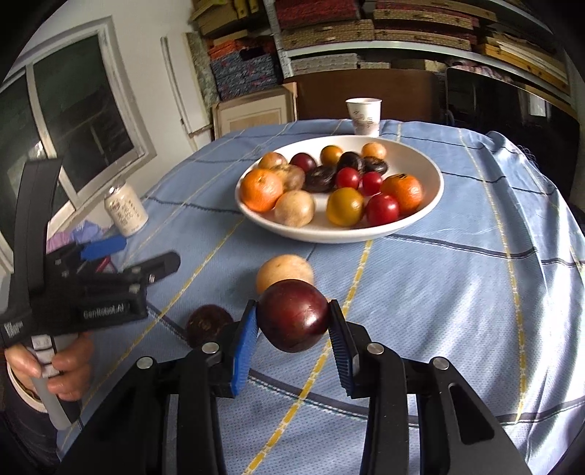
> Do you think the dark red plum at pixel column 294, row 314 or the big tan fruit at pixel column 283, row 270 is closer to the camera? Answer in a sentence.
The dark red plum is in front.
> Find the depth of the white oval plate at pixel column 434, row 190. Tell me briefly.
20.0 centimetres, roughly.
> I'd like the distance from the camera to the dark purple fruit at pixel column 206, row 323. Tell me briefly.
16.0 centimetres or so.
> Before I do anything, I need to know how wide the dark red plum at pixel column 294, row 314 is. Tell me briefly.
roughly 3.9 centimetres
